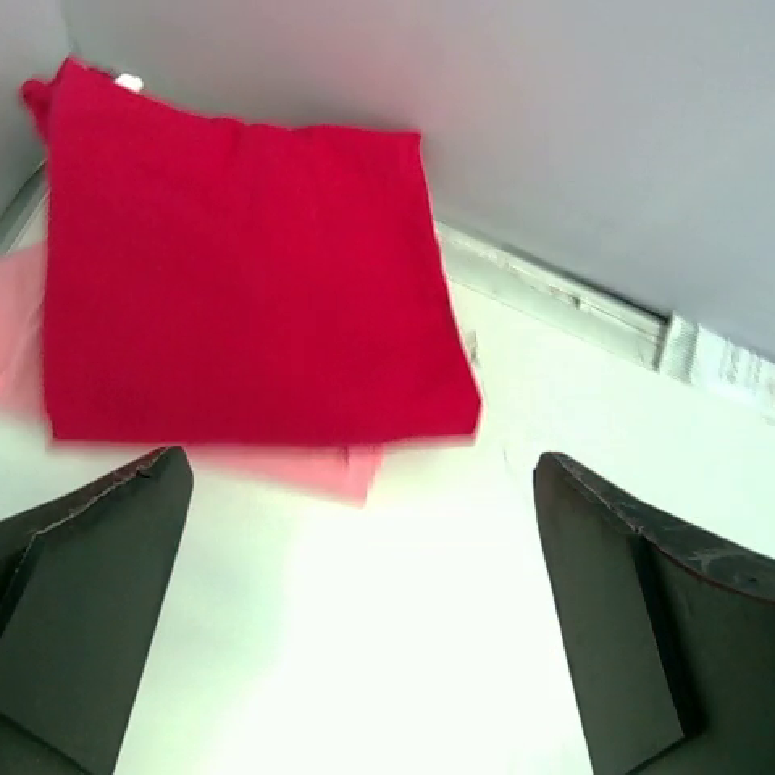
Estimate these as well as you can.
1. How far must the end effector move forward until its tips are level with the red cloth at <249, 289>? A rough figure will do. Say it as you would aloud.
eighteen centimetres
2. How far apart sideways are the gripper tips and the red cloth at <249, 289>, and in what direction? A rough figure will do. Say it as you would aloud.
left: seven centimetres
